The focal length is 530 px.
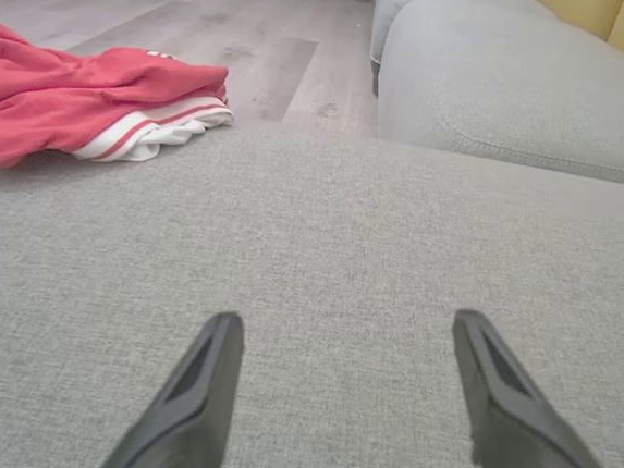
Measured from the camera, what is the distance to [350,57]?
2.236 meters

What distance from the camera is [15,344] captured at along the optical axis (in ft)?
0.691

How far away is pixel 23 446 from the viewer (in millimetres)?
177

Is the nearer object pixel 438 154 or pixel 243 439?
pixel 243 439

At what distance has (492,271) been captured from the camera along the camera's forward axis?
281mm

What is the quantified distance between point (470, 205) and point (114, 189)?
221mm

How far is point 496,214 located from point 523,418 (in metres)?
0.286

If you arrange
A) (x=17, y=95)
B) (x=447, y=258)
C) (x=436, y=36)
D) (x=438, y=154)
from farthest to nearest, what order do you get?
(x=436, y=36) → (x=438, y=154) → (x=17, y=95) → (x=447, y=258)

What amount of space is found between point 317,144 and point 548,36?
93.8cm

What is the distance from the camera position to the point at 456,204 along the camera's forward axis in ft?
1.141

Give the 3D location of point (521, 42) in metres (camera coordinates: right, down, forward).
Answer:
(0.388, -0.353, 0.990)

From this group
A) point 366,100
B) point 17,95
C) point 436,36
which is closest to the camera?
point 17,95

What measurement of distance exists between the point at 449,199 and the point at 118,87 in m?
0.231

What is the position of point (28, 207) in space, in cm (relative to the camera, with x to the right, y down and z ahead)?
(-14.8, -1.4, 29.1)

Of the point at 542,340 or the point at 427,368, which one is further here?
the point at 542,340

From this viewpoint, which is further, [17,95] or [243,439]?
[17,95]

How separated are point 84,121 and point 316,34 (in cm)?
231.1

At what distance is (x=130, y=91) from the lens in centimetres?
36.6

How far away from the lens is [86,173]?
1.075 ft

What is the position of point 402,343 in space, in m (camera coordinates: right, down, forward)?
(0.040, 0.048, 0.230)

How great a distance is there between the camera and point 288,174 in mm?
355

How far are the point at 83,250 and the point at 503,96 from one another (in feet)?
1.974

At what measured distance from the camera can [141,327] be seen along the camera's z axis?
22.4cm
